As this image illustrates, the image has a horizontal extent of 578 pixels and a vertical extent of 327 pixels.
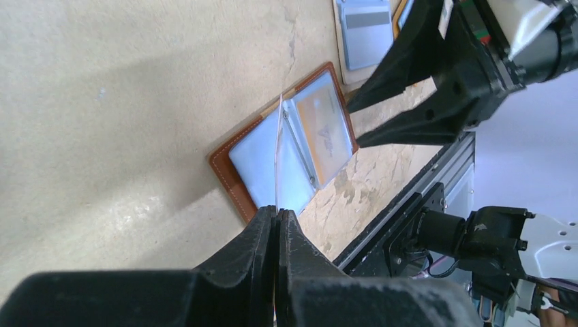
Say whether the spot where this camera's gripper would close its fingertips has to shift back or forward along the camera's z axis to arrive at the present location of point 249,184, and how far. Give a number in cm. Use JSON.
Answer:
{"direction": "forward", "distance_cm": 7.7}

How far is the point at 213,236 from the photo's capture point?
0.727 feet

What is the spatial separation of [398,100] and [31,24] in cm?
36.7

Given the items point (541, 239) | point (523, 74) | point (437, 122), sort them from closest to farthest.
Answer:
1. point (523, 74)
2. point (437, 122)
3. point (541, 239)

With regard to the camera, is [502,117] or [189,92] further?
[502,117]

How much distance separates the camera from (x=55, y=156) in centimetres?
14.9

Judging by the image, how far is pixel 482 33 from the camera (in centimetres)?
16.7

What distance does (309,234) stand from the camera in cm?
30.1

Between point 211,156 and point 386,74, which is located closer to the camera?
point 211,156

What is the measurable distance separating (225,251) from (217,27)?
167 millimetres

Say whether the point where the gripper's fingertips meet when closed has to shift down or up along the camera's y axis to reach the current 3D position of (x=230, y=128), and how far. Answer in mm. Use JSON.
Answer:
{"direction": "up", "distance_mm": 52}

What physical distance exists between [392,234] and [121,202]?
0.36 m

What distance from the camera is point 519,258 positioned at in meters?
0.34

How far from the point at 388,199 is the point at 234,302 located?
1.295ft

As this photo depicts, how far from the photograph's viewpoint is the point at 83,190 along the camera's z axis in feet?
0.52

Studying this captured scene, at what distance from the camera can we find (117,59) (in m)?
0.16

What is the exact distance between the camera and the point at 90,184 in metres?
0.16

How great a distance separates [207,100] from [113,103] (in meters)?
0.06

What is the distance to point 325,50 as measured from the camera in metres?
0.28

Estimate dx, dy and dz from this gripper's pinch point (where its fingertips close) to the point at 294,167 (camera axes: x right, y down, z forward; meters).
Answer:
(0.008, -0.023, 0.108)

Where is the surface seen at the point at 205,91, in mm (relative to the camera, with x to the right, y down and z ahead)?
(-60, -51, 200)

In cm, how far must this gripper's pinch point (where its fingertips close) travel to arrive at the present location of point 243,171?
8.0

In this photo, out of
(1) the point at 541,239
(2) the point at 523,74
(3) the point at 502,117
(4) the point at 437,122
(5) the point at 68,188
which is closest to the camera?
(5) the point at 68,188

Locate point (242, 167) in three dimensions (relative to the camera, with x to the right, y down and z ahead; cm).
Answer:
(-3.8, 0.1, 22.0)

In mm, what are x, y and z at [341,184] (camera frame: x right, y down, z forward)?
(53, 20, 328)

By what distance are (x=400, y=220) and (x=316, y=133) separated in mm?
245

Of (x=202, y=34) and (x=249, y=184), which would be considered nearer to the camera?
(x=202, y=34)
